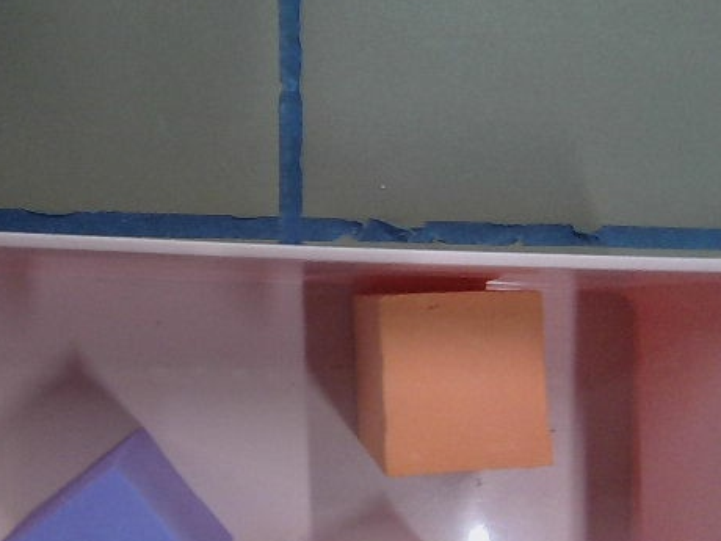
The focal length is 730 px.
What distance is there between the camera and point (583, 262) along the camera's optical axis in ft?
0.726

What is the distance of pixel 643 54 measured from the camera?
0.335 m

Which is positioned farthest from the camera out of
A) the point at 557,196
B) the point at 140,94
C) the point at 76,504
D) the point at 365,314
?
the point at 557,196

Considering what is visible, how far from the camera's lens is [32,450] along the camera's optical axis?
291 mm

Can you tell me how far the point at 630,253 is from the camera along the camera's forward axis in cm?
33.3

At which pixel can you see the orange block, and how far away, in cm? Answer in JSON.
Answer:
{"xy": [455, 383], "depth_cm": 24.6}

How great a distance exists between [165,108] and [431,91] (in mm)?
115

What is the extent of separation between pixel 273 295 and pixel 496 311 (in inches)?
4.00

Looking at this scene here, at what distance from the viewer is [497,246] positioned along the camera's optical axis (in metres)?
0.324

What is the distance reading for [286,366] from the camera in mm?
307

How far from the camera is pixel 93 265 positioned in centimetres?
29.2

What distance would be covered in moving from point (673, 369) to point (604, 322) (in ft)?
0.116

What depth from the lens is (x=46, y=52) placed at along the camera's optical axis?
296 millimetres

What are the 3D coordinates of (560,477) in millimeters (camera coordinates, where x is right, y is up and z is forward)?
(87, -90, 323)

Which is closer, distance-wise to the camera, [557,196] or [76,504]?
[76,504]

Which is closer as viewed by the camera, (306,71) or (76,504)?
(76,504)

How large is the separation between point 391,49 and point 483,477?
190mm

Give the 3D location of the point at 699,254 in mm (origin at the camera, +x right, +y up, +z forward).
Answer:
(154, 7, 337)
